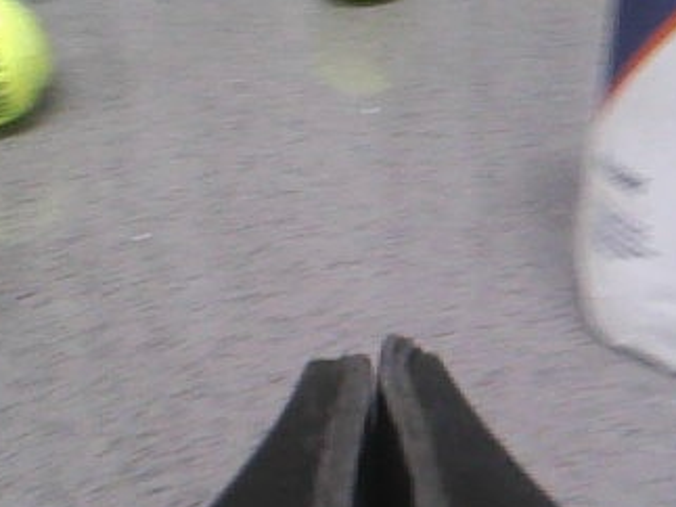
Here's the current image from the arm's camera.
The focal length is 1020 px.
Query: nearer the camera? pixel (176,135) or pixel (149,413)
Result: pixel (149,413)
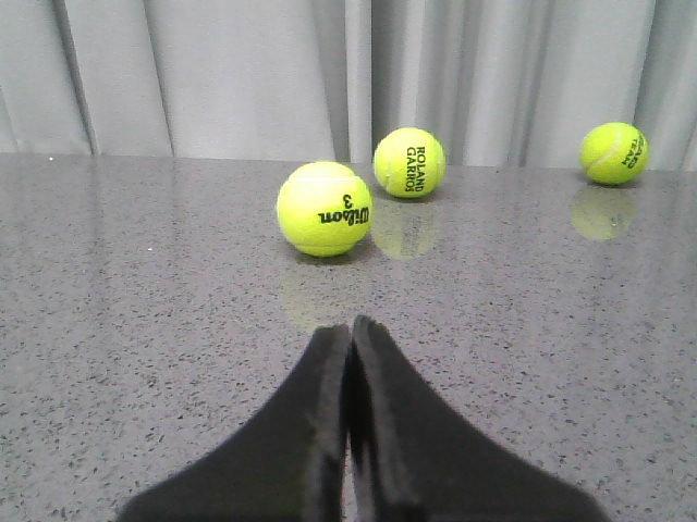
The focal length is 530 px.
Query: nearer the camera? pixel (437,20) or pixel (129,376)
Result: pixel (129,376)
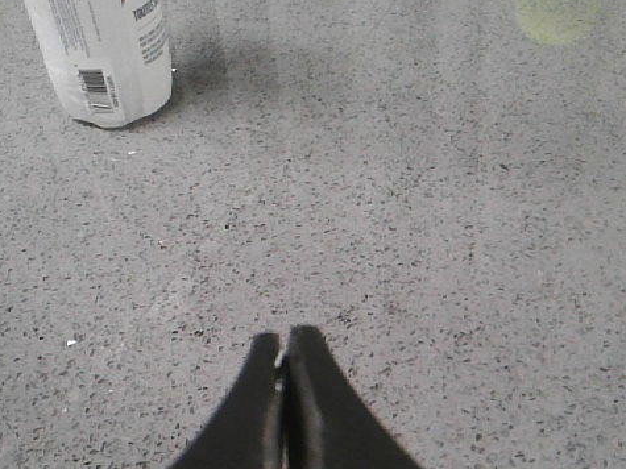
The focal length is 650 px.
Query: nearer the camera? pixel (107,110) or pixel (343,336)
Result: pixel (343,336)
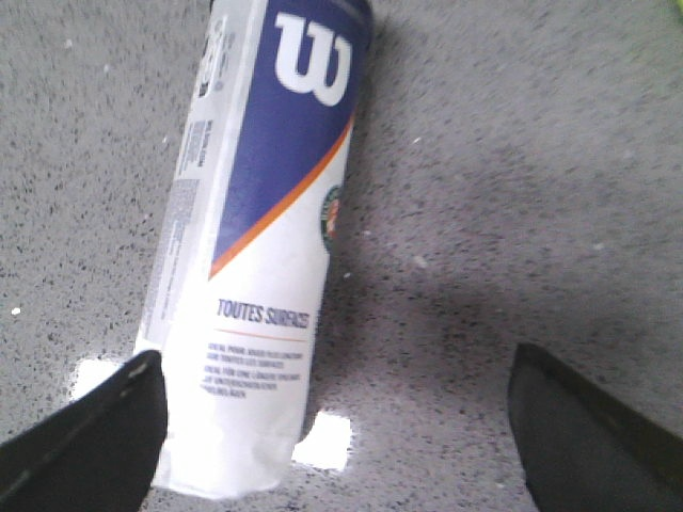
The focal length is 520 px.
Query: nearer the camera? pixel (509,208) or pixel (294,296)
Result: pixel (294,296)
